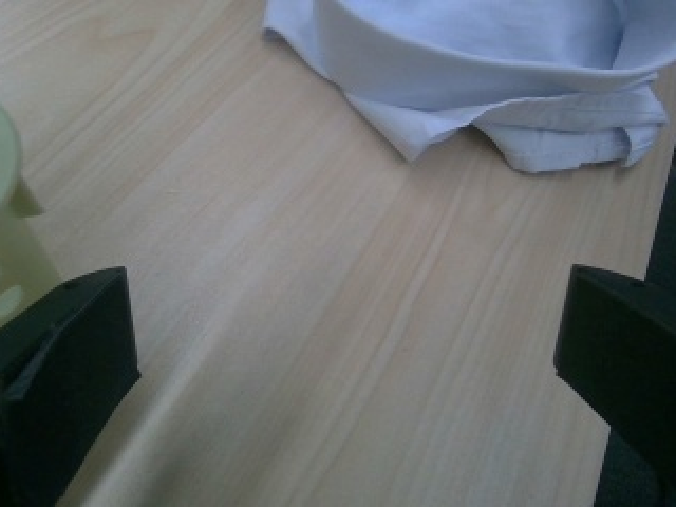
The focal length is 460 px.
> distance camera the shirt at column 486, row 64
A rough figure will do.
Around 17 centimetres.
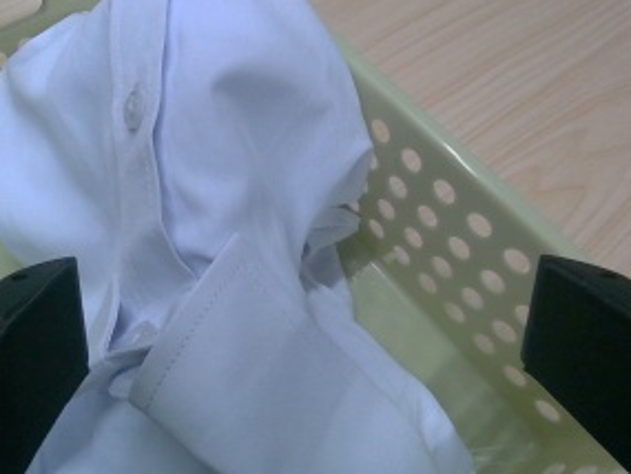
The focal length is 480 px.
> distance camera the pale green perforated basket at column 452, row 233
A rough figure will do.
Around 17 centimetres.
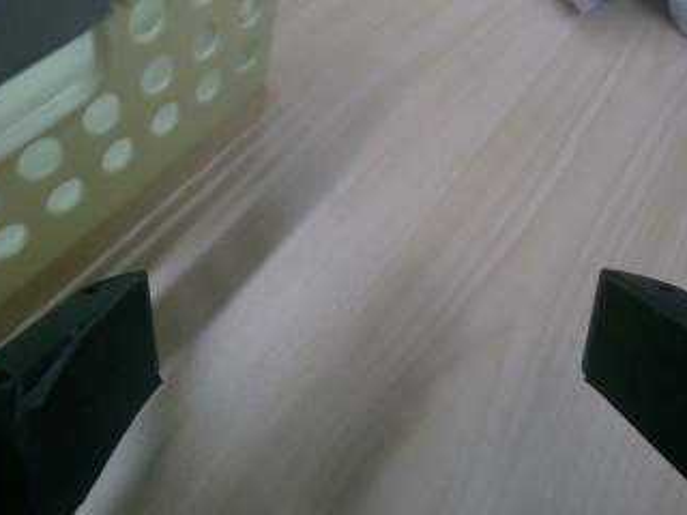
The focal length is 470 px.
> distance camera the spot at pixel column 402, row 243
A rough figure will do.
Around 14 centimetres.
